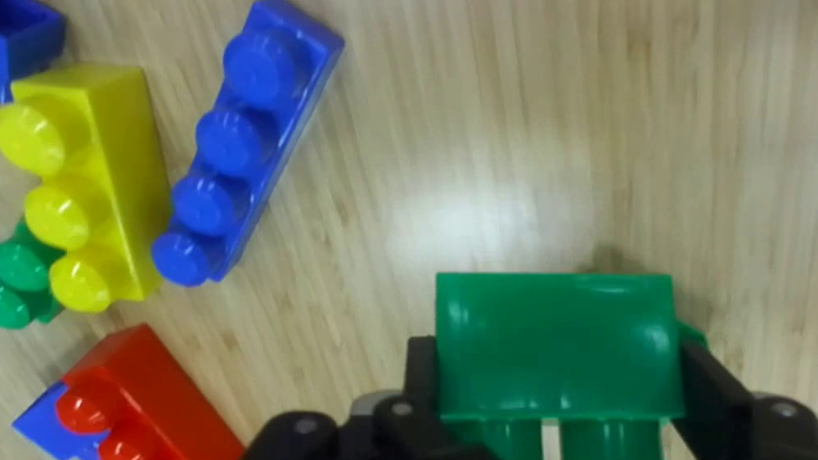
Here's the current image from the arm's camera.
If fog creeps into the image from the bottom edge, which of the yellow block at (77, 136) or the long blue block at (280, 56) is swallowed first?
the yellow block
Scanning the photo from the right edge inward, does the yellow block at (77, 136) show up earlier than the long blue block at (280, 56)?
no
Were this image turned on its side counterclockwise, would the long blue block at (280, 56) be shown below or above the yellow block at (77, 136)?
above
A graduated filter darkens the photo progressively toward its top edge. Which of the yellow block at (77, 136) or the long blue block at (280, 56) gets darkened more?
the long blue block
